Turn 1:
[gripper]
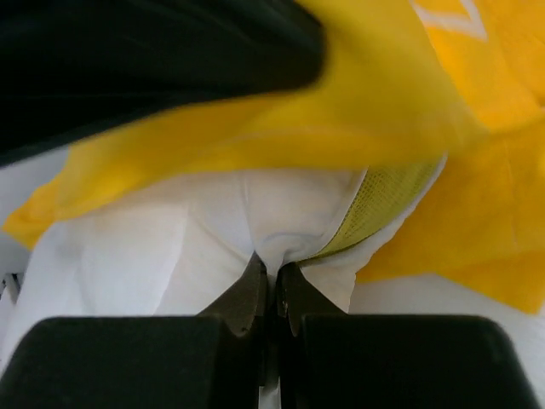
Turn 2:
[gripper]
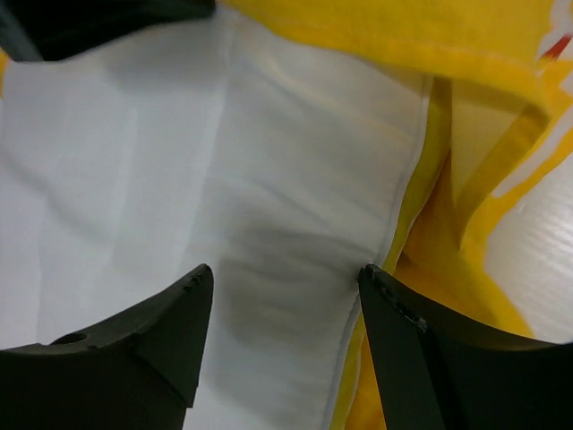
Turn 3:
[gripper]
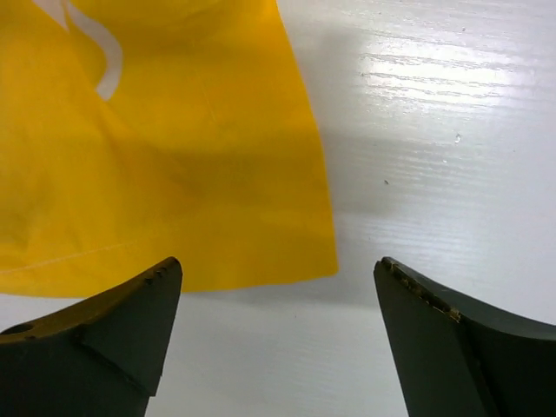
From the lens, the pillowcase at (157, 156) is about 6.9 inches away.
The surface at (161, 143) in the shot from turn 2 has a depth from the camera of 7.5 inches.
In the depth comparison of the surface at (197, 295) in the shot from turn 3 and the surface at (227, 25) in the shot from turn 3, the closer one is the surface at (227, 25) in the shot from turn 3.
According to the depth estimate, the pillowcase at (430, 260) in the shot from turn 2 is 5.5 inches from the camera.
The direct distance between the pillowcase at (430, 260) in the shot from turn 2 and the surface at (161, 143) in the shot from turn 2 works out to 5.8 inches.
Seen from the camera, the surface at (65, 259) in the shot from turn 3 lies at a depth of 8.0 inches.
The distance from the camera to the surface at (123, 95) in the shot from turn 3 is 6.5 inches.
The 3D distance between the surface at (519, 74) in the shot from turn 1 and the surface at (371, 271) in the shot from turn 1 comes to 5.3 inches.
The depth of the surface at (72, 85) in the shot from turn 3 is 6.5 inches.
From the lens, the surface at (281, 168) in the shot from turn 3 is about 6.7 inches away.
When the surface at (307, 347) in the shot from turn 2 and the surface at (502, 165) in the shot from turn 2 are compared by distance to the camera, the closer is the surface at (502, 165) in the shot from turn 2.
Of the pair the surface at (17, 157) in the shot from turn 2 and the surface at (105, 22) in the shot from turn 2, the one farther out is the surface at (17, 157) in the shot from turn 2.
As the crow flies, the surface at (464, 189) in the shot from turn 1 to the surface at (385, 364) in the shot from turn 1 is 7.1 inches.
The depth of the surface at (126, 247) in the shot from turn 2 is 8.1 inches.
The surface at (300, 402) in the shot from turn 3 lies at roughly 8.9 inches from the camera.
